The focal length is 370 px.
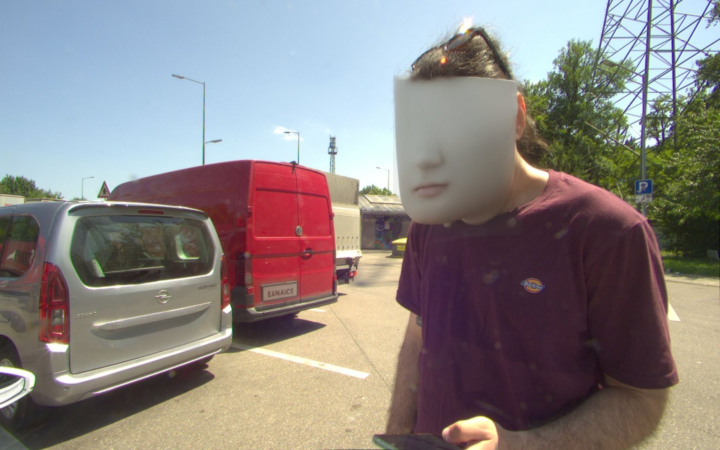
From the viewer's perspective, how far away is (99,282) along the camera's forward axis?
288 centimetres

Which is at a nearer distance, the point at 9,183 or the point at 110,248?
the point at 110,248

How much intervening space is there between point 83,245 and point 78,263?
0.17 m

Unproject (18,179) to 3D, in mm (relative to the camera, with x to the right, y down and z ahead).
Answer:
(-61713, -9072, 66547)

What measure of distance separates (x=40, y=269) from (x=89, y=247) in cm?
40

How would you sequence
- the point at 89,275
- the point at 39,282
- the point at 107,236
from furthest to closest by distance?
the point at 107,236, the point at 89,275, the point at 39,282

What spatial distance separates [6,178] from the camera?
6502 cm

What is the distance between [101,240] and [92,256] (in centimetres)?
25

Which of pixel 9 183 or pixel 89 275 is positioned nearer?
pixel 89 275

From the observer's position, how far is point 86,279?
2854 millimetres

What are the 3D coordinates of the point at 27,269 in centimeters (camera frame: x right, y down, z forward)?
(-292, 32, 323)

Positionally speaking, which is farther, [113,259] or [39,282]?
[113,259]

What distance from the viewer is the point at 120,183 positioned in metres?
7.24

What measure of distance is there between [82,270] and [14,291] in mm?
580

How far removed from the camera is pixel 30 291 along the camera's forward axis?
2.65 meters

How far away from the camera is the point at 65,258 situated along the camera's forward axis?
2761 mm

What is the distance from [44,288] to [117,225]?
27.4 inches

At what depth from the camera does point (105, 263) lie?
10.3 feet

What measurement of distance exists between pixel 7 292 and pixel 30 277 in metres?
0.39

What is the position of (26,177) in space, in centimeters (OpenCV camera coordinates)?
(-6193, -979, 6837)

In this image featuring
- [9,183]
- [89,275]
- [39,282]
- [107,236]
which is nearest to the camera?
[39,282]

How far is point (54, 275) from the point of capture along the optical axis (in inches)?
106

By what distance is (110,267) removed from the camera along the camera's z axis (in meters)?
3.19
